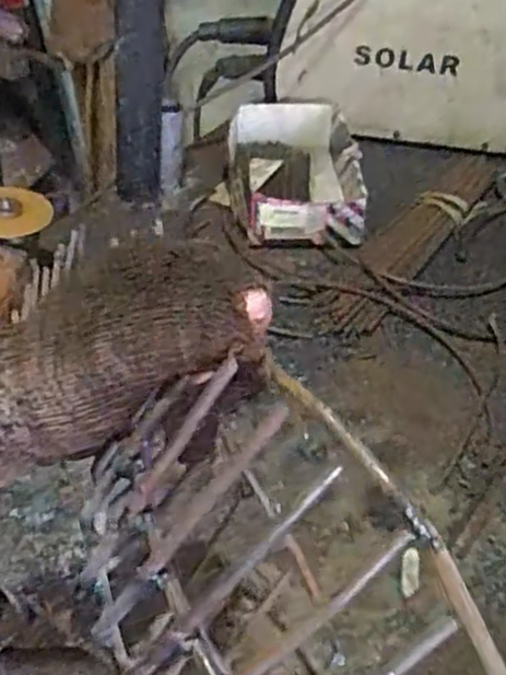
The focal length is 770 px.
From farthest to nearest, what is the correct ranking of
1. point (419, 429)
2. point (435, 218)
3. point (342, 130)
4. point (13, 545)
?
point (342, 130) → point (435, 218) → point (419, 429) → point (13, 545)

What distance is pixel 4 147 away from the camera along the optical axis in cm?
151.9

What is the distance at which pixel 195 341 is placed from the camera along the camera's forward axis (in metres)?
0.245

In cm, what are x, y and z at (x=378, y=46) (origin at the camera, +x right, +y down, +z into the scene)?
(15.3, -35.5, 93.1)

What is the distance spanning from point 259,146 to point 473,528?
1.887 ft

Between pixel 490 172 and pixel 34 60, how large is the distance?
82.9 cm

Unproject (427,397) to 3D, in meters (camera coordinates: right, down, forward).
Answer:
(0.153, 0.052, 0.683)

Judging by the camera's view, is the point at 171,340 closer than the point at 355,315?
Yes

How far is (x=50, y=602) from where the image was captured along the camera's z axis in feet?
1.678

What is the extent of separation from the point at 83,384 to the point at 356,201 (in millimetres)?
581

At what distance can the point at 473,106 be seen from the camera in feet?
3.141

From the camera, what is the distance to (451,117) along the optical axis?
974 mm

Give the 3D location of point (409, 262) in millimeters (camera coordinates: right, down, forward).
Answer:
(165, -80, 816)

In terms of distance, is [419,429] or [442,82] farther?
[442,82]

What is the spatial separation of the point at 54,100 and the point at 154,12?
71.6 cm

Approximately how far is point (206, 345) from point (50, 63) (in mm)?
1233

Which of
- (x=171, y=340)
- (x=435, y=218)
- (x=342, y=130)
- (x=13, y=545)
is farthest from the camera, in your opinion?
(x=342, y=130)

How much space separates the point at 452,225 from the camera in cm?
86.1

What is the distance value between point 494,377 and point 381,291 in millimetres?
138

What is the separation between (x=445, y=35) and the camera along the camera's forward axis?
35.70 inches

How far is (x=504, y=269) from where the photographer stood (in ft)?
2.680

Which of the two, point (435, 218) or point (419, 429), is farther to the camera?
point (435, 218)

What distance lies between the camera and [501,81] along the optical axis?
3.045 ft
